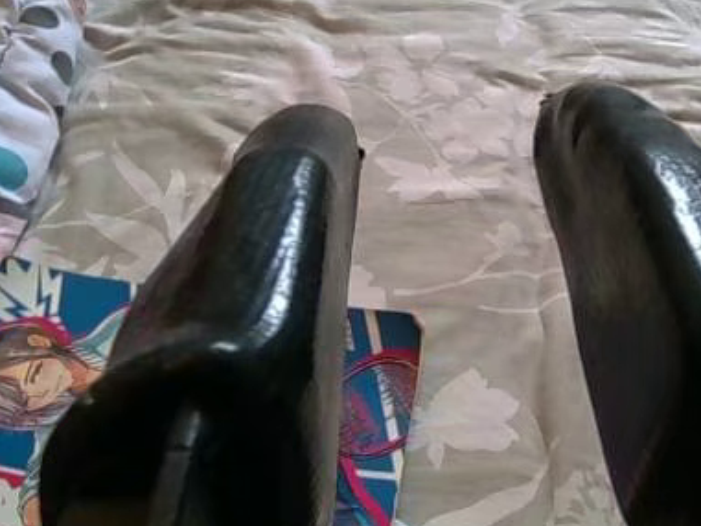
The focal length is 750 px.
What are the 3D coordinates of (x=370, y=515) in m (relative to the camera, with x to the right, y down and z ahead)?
(0.009, 0.104, 0.309)

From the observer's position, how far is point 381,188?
432 millimetres

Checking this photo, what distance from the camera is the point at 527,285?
387mm

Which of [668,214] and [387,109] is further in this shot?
[387,109]

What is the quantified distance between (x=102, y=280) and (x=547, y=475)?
235 mm

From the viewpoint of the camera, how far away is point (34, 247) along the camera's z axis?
418mm

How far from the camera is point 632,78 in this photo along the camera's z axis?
480 millimetres

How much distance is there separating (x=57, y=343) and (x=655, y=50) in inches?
16.47

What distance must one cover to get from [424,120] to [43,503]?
1.356ft

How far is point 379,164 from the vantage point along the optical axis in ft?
1.455

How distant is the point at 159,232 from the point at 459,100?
0.204m

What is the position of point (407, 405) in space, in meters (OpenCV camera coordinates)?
(0.026, 0.064, 0.334)

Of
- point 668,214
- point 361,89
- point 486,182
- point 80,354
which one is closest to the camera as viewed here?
point 668,214

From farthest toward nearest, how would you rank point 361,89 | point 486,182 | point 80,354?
point 361,89, point 486,182, point 80,354

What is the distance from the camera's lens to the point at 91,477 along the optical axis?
0.074 metres

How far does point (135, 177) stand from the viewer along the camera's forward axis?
444 mm

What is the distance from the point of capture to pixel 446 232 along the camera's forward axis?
41.1cm

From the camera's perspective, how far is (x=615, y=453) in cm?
8.4

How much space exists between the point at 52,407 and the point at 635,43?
42.8cm

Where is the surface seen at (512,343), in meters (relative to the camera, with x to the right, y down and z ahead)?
(0.081, 0.041, 0.368)

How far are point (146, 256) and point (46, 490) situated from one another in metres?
0.342

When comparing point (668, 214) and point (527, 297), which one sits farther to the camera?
point (527, 297)
